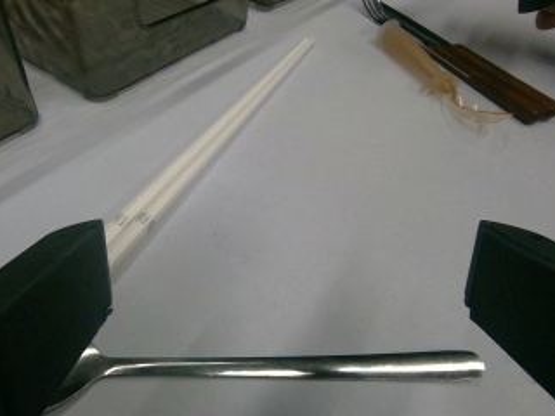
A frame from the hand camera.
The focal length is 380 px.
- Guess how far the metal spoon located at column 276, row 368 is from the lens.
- I'd estimate 133 mm.
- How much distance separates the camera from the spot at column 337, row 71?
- Estimated at 278 mm.
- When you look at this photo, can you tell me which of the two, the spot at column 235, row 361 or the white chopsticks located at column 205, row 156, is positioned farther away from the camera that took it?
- Farther: the white chopsticks located at column 205, row 156
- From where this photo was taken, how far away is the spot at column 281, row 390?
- Its depth is about 129 mm.
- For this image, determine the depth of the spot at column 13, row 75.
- About 161 mm.
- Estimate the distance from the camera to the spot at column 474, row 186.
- It's roughly 222 mm from the lens.
